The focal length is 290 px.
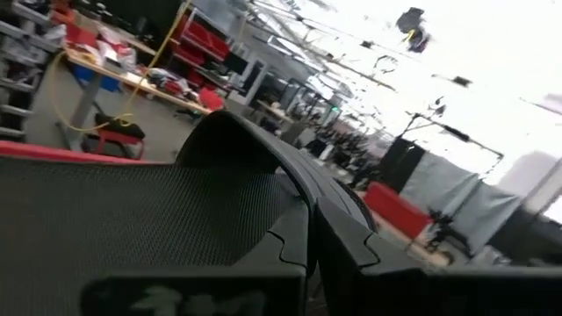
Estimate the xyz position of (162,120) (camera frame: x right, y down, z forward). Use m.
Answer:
(-1.575, -0.508, 3.726)

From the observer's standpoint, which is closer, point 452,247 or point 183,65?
point 452,247

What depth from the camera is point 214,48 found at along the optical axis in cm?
461.8

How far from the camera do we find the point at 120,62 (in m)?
2.095

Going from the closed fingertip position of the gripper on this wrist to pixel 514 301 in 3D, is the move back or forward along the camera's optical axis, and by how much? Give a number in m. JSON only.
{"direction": "back", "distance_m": 0.074}

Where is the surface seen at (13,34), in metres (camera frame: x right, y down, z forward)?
(-1.443, -0.669, 1.512)

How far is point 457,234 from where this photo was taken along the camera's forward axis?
2.554 m

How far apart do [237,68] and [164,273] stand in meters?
4.897

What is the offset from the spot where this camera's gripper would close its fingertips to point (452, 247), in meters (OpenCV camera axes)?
(1.495, 0.766, 2.374)

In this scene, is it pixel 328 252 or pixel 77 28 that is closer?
pixel 328 252

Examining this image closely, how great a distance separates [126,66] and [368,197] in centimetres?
224.9

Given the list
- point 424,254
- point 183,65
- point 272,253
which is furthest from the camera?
point 183,65

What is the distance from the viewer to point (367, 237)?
71mm

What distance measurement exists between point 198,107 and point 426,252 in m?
2.235

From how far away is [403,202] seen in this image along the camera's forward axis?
2435 millimetres

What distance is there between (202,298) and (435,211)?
3.109 m

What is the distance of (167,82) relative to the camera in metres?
2.401

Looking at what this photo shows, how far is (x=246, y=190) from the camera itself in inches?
7.03

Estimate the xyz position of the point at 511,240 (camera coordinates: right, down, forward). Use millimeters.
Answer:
(1685, 595, 2061)

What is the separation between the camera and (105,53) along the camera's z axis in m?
2.056

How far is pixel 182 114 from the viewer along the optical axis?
445.8 centimetres

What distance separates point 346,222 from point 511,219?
8.793ft

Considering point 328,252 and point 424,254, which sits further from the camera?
point 424,254

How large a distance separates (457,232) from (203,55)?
4296 millimetres

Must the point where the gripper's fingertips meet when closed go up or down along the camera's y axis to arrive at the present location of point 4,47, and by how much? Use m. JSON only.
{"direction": "up", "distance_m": 0.628}

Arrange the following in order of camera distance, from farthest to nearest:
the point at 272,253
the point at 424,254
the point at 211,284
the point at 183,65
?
1. the point at 183,65
2. the point at 424,254
3. the point at 272,253
4. the point at 211,284

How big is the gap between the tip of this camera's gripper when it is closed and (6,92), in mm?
2269
